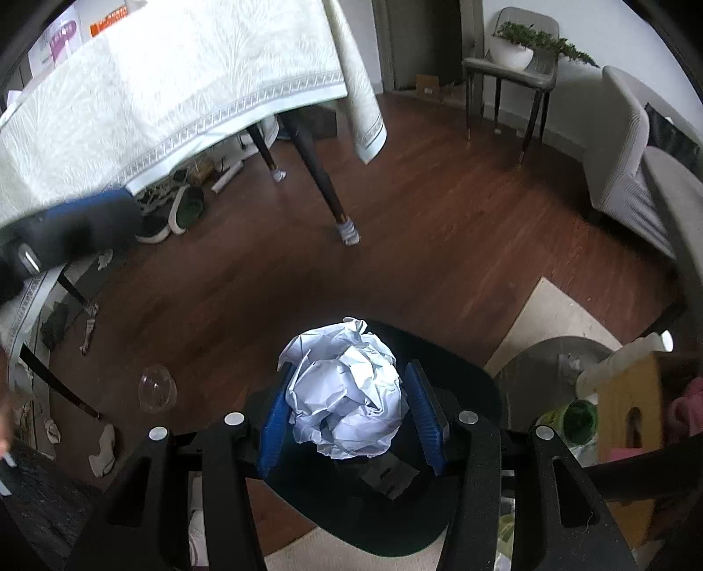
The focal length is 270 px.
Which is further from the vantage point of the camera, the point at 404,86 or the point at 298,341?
the point at 404,86

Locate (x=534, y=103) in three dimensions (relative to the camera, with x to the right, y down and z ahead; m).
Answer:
(0.756, -0.795, 0.697)

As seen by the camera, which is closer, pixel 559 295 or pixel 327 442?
pixel 327 442

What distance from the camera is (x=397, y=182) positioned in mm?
923

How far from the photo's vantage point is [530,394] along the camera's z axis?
0.35 meters

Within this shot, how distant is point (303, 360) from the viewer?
0.358 ft

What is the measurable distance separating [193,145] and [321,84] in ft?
0.72

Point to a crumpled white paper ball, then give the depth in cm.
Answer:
(347, 395), 9.6 cm

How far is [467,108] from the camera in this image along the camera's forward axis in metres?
0.98

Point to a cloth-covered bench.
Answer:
[175,88]

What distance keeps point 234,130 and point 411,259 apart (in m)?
0.53

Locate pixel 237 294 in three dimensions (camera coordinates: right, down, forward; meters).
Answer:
(-0.324, -0.006, 0.727)

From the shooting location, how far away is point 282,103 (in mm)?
342

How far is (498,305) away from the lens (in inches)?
23.35

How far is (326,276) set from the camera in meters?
0.72

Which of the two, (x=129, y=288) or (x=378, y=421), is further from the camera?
(x=129, y=288)

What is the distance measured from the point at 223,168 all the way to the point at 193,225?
1.433 feet

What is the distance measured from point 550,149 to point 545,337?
4.035 ft

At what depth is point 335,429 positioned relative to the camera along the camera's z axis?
90 millimetres
